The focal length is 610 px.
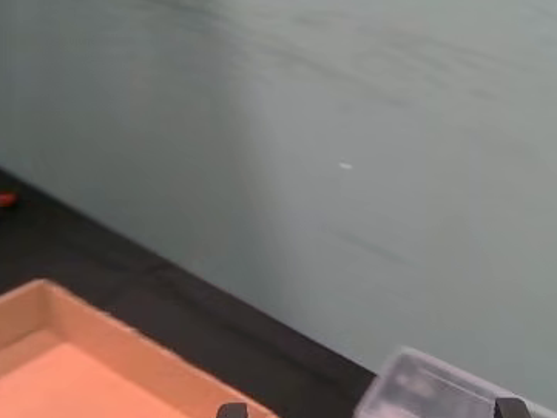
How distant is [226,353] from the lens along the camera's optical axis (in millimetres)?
468

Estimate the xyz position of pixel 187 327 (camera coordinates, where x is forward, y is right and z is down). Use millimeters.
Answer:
(485, -71, 94)

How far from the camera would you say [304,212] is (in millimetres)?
796

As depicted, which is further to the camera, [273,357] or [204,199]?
[204,199]

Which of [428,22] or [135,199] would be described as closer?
[428,22]

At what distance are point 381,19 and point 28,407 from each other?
1.662ft

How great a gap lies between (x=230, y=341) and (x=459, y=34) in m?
0.39

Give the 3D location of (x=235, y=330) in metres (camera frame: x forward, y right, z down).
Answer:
(0.493, -0.034, 0.098)

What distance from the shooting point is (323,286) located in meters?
0.82

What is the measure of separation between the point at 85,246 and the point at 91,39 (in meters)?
0.47

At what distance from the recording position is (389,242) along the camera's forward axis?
2.424 ft

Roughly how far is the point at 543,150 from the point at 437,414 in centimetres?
33.9

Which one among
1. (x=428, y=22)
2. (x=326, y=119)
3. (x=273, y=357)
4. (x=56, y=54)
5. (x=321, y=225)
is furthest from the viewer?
(x=56, y=54)

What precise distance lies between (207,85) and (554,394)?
58.0 cm

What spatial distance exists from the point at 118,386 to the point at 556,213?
46.0cm

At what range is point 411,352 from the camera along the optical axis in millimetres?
431

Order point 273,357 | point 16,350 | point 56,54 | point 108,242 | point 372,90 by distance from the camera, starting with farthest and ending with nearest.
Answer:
point 56,54 > point 372,90 > point 108,242 > point 273,357 > point 16,350

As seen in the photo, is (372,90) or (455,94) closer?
(455,94)

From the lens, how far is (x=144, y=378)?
0.42 metres

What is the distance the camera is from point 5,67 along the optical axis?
1.05 meters

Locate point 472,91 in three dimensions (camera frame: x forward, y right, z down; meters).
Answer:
(0.627, 0.205, -0.124)

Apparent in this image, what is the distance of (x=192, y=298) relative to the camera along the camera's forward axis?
1.701ft

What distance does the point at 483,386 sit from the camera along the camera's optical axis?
410mm
